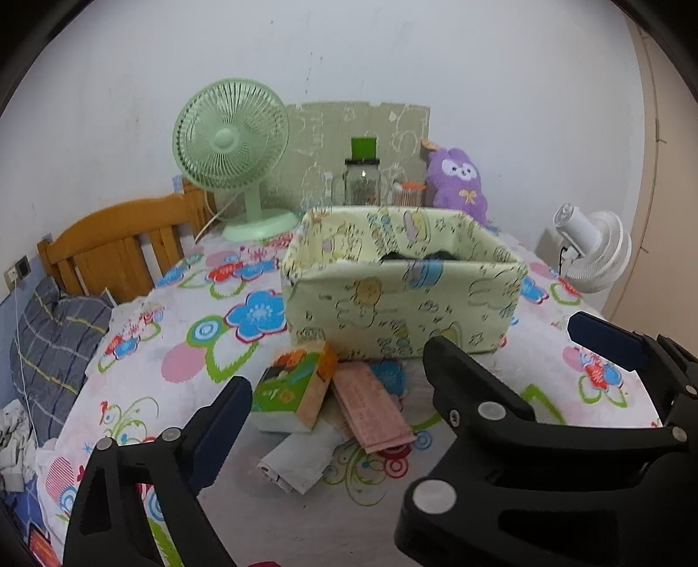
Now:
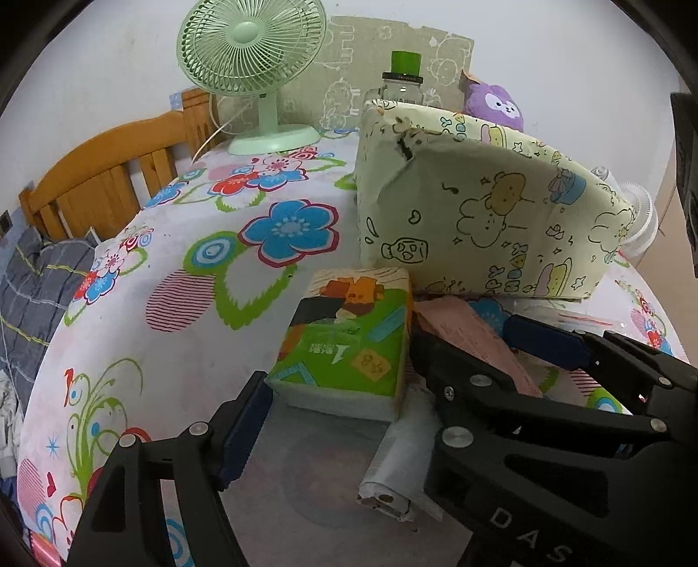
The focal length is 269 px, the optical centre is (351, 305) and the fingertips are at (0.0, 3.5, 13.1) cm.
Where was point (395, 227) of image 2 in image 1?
[300, 322]
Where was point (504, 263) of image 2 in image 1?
[389, 335]
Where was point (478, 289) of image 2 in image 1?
[376, 355]
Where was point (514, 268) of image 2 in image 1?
[400, 338]
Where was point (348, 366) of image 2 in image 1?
[276, 398]
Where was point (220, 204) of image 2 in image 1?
[213, 291]
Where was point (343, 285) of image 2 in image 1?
[287, 356]
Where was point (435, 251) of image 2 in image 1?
[330, 334]
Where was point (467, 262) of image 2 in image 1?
[357, 338]
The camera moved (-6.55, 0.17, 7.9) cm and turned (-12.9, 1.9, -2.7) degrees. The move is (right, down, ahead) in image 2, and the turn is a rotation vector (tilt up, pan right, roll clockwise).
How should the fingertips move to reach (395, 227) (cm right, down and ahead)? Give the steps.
In image 1: (300, 322)
Lens distortion: small
Corrected for the turn = (300, 322) rotated by (12.9, -1.9, 2.7) degrees = (291, 258)
Parallax in x = 291 - 395 = -104 px
Pixels from centre = 291 - 351 = -60 px
Depth = (focal length · move right - pixels from centre · move ahead) / parallax = (269 · (-6.55) - (-60) · 7.9) / (-104) = (-1761.95 - (-474)) / (-104) = -1287.95 / (-104) = 12.4 cm
Right of the camera = (x - centre x) · depth / focal length = (395 - 351) · 12.4 / 269 = 2.0 cm
Down from the camera = (y - centre y) · depth / focal length = (227 - 305) · 12.4 / 269 = -3.6 cm
From the fingertips = (right, down, depth) - fingertips = (2.0, -3.6, 12.4) - (0.0, 3.5, 13.1) = (2.0, -7.1, -0.7) cm
Is that point where the fingertips would close? no
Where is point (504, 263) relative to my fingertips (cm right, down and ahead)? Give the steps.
In image 1: (389, 335)
Lens distortion: too large to triangulate
Depth ≈ 13.7 cm
Right of the camera ≈ 8.9 cm
Down from the camera ≈ -2.4 cm
From the fingertips = (right, down, depth) - fingertips = (8.9, -2.4, 13.7) - (0.0, 3.5, 13.1) = (8.9, -5.9, 0.6) cm
Is that point where the fingertips would close? no
